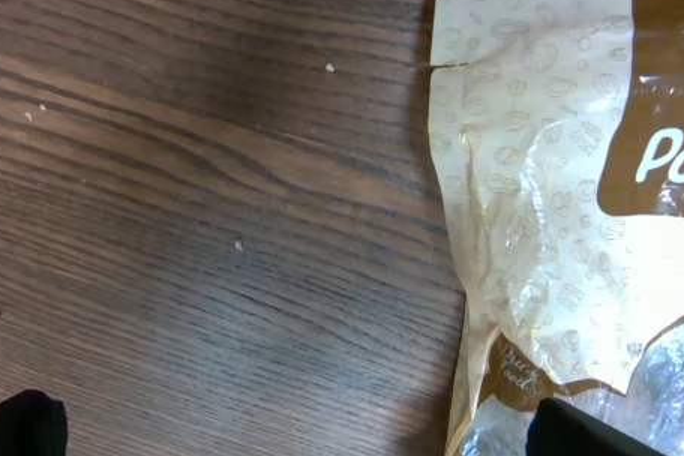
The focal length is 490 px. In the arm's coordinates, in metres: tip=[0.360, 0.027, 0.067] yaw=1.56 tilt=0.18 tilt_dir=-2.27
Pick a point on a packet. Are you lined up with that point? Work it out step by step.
Packet: pixel (600, 120)
Spot straight below the gripper: (317, 274)
Error right in the image ≈ 0.067 m
Error up in the image ≈ 0.055 m
Image right, in the arm's axes = (cos(yaw), sin(yaw)) = (cos(1.56), sin(1.56)) = (0.011, 1.000)
Image up, in the arm's axes = (-sin(yaw), cos(yaw)) = (-1.000, 0.011)
Move = error right × image right + error up × image up = 0.067 × (0.011, 1.000) + 0.055 × (-1.000, 0.011) = (-0.054, 0.068) m
Goal = tip + move = (0.360, 0.027) + (-0.054, 0.068) = (0.306, 0.095) m
Length of the move = √((-0.054)² + 0.068²) = 0.087 m
Lined up (within 0.02 m)? 0.087 ≥ 0.02, so no
